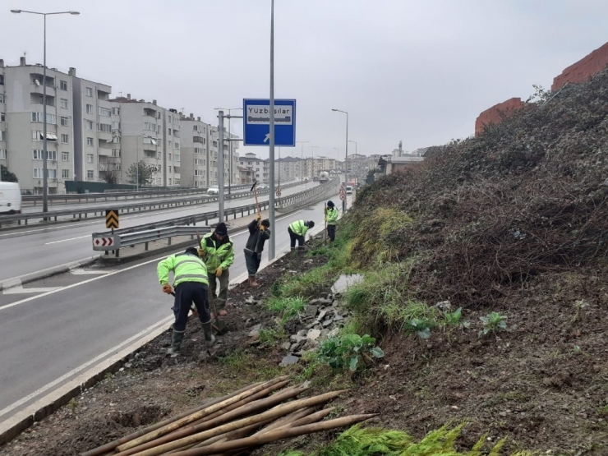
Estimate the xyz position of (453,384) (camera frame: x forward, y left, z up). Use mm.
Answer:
(4242, -1239, -1297)

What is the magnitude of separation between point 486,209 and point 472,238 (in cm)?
163

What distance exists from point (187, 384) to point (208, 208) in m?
38.0

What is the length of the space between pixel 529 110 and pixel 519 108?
1.43 metres

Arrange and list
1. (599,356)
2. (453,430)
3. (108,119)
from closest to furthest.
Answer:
1. (453,430)
2. (599,356)
3. (108,119)

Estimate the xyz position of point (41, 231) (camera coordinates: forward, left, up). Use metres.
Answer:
(23.91, 12.29, -0.15)

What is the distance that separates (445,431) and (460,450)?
0.15m

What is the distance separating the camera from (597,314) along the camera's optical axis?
483cm

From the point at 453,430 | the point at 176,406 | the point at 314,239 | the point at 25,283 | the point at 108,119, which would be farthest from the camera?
the point at 108,119

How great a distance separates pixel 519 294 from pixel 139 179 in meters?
70.5

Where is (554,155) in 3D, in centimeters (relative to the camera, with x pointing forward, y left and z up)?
(996, -488, 141)

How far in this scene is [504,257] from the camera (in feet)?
21.4

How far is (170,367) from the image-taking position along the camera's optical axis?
6.70 m

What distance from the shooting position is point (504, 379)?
408 centimetres

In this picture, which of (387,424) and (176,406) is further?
(176,406)

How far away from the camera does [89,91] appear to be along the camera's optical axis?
6662 centimetres

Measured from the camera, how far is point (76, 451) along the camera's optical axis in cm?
447

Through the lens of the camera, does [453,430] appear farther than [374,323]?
No

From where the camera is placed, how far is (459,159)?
13.8 metres

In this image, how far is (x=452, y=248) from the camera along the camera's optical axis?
7031mm

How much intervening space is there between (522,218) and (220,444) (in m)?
5.28

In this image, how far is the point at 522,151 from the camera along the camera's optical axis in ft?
36.9

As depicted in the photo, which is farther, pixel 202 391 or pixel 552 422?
pixel 202 391
